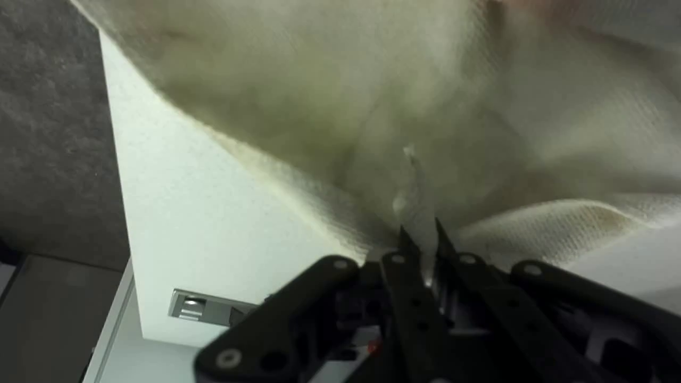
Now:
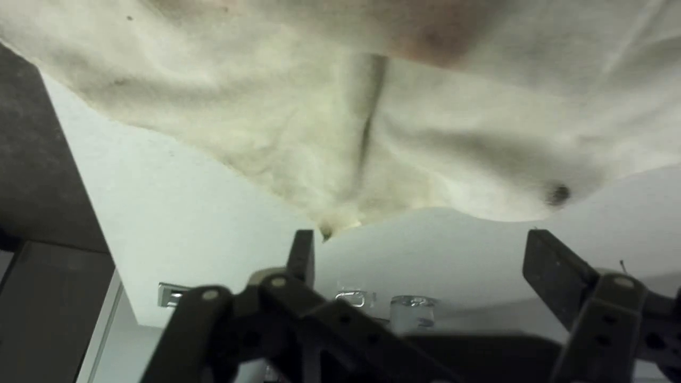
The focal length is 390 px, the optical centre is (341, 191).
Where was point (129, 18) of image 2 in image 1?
out of view
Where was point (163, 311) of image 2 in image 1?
[173, 321]
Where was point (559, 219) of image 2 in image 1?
hidden
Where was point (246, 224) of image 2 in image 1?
[275, 221]
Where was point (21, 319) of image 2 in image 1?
[18, 336]
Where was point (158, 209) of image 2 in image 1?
[190, 204]
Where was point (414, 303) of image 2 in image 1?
hidden
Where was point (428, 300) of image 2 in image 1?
hidden
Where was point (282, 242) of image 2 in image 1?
[308, 242]
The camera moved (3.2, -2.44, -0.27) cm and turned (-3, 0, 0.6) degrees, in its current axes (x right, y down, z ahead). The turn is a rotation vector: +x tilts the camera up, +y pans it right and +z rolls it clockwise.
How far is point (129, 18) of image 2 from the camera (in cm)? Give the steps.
In image 1: out of view, so can't triangulate
Depth by eye ~ 17.1 cm
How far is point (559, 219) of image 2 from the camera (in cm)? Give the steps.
In image 1: hidden, so can't triangulate
Depth by eye ~ 34.0 cm
